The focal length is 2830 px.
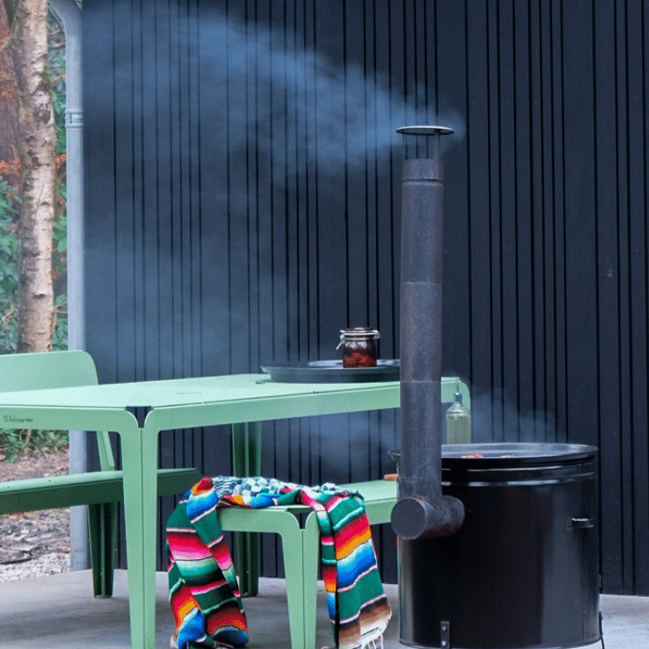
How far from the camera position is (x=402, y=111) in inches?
458

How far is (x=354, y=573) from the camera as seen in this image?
29.7 ft

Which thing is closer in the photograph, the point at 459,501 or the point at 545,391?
the point at 459,501

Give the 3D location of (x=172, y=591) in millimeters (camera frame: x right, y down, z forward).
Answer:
(-491, 862, 9162)

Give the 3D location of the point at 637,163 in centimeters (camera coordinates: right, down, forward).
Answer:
(119, -61, 1072)

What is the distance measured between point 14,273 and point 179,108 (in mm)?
12813

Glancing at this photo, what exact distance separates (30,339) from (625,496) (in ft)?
43.0

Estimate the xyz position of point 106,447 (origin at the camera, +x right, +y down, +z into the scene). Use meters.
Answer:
(-0.92, 0.52, 11.98)

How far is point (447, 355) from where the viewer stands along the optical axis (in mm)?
11366

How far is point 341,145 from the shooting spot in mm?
11845

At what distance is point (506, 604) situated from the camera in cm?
748

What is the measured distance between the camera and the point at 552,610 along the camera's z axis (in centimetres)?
753

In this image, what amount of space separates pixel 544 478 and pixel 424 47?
423 cm

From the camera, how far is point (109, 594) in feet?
37.2

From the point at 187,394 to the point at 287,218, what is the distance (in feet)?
8.79

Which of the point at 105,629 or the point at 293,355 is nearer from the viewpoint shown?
the point at 105,629

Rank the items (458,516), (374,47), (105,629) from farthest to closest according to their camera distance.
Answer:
(374,47), (105,629), (458,516)

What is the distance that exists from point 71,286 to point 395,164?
2.09 meters

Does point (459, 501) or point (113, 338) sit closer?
point (459, 501)

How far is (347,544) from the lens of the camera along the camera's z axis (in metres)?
9.05

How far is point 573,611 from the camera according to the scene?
7595 millimetres

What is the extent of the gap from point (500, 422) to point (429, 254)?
367cm

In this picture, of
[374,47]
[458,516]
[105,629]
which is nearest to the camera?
[458,516]
